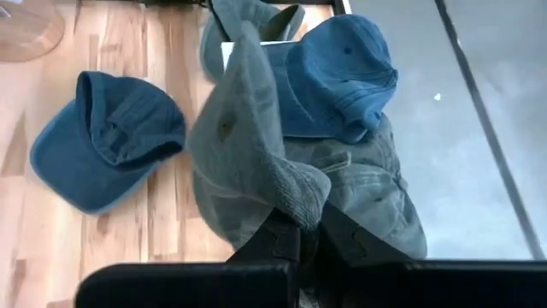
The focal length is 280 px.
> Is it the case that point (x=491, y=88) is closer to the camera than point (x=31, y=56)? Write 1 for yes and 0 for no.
0
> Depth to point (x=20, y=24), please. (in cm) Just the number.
48.1
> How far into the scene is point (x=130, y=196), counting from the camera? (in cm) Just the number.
44.9
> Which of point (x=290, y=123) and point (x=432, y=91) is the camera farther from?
point (x=432, y=91)
